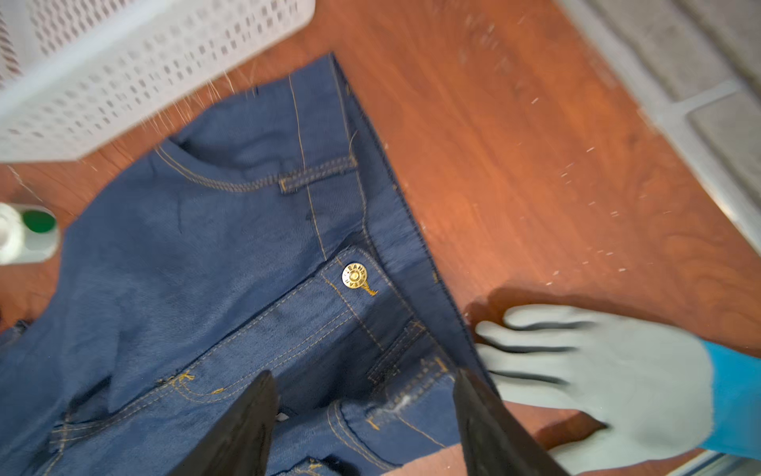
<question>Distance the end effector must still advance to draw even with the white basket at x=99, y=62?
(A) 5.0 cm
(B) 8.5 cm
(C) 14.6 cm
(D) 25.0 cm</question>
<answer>(C) 14.6 cm</answer>
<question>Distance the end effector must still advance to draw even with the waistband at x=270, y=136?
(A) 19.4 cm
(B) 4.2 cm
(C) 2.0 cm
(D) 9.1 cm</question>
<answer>(A) 19.4 cm</answer>
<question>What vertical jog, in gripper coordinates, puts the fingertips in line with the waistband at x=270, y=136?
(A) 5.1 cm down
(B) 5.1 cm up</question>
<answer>(B) 5.1 cm up</answer>
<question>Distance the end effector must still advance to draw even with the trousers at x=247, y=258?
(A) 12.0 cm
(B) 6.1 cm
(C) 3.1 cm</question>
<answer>(A) 12.0 cm</answer>
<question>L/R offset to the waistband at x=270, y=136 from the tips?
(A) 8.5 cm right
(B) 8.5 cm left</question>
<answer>(B) 8.5 cm left</answer>
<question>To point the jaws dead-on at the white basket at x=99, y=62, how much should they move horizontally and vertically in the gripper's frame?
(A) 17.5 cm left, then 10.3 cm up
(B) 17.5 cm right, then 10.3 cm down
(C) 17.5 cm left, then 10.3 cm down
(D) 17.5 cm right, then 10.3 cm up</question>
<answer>(A) 17.5 cm left, then 10.3 cm up</answer>
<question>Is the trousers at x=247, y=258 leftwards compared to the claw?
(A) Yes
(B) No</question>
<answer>(A) Yes</answer>
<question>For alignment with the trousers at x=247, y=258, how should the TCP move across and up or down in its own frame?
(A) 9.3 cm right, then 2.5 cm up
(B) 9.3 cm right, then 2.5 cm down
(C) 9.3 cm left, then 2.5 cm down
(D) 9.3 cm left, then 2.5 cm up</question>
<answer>(C) 9.3 cm left, then 2.5 cm down</answer>
